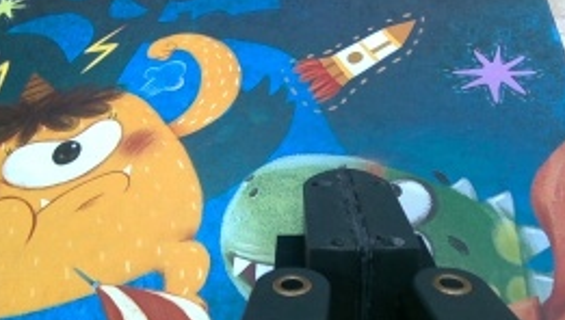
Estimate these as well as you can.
Could you estimate how much farther the point at column 312, row 107 is from the camera than the point at column 427, row 251? (Unit: millimeters)
Answer:
56 mm
which one is more distant the point at column 535, row 158 or the point at column 405, row 135
Answer:
The point at column 405, row 135
The point at column 269, row 65 is how far from the camera? (Unit: millimeters)
Answer:
148 mm
i need the depth for the point at column 256, row 96
(Unit: millimeters)
Answer:
142 mm
What depth would a depth sensor at the camera report for the point at column 161, row 193? (Unit: millimeters)
Answer:
128 mm
